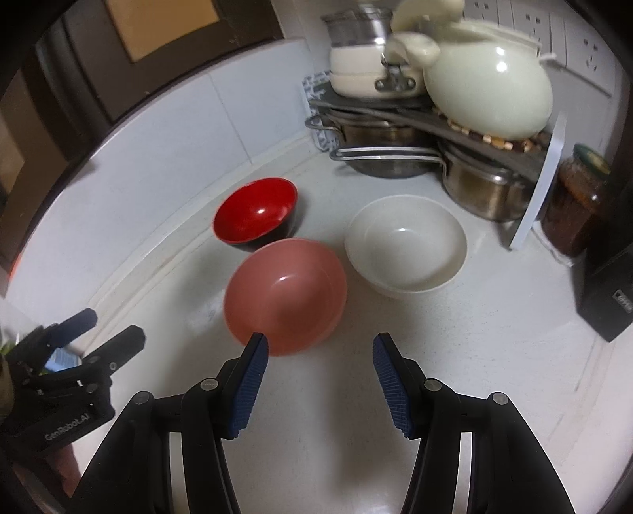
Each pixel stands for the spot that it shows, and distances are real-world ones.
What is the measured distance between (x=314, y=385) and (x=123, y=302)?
0.40 metres

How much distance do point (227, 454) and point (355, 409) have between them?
15.1cm

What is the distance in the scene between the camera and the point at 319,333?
208mm

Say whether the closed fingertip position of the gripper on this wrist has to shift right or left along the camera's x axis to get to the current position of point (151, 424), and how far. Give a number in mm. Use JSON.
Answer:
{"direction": "left", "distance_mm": 54}

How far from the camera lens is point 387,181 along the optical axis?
36.7cm

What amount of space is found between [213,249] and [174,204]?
10.9 centimetres

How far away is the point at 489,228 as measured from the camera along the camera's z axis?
0.27 m

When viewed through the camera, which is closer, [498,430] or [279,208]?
[498,430]

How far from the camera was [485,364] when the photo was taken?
0.631 ft

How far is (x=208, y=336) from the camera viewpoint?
0.942 ft

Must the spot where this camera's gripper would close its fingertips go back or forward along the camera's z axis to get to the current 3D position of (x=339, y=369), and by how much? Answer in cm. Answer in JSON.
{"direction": "forward", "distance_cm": 10.2}

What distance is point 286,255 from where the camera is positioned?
0.888ft

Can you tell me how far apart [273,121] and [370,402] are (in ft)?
1.47

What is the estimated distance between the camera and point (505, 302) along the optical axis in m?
0.22

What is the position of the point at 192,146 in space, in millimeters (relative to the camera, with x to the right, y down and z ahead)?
(-203, -202, 312)

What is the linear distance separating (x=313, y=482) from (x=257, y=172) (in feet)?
1.52

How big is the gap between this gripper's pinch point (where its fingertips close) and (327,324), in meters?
0.09

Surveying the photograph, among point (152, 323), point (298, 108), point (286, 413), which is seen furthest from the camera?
point (298, 108)

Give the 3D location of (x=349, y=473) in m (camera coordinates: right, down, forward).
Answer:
(0.028, 0.188, 0.170)

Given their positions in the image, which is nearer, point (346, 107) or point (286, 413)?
point (286, 413)

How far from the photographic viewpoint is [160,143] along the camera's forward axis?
274 millimetres

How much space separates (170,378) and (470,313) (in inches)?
14.95

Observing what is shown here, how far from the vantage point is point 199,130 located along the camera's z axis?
304 mm

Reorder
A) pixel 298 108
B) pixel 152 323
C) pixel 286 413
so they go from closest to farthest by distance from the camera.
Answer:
1. pixel 286 413
2. pixel 152 323
3. pixel 298 108

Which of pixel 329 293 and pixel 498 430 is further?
pixel 329 293

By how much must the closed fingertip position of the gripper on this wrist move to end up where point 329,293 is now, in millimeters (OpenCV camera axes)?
(9, -15, 123)

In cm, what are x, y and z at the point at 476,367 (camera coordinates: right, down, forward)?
(15.7, 9.5, 19.4)
